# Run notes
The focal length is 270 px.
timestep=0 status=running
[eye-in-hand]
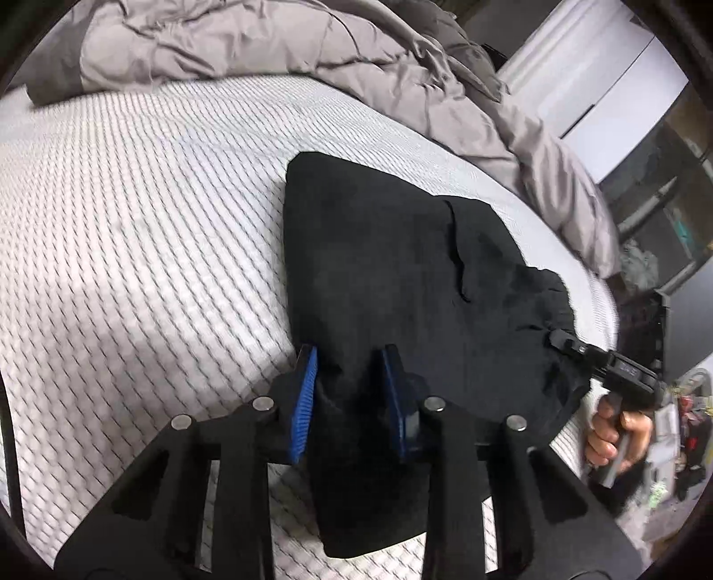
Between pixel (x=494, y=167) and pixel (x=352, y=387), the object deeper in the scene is pixel (x=494, y=167).
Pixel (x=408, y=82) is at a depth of 17.1 inches.
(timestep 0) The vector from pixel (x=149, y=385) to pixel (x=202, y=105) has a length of 12.2 inches.
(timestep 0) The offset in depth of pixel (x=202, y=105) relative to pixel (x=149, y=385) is 5.4 inches.
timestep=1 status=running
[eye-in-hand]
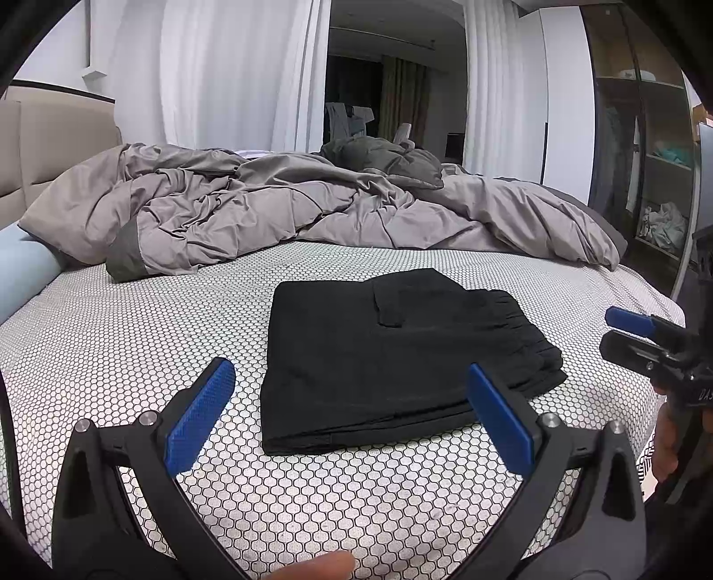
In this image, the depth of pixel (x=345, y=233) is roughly 28.4 inches.
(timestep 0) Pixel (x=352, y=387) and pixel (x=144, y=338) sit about 4.7 inches from each other.
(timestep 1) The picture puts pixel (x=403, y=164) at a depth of 33.5 inches.
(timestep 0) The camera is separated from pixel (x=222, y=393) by 5.1 inches.
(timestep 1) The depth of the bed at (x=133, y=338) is 12.6 inches.
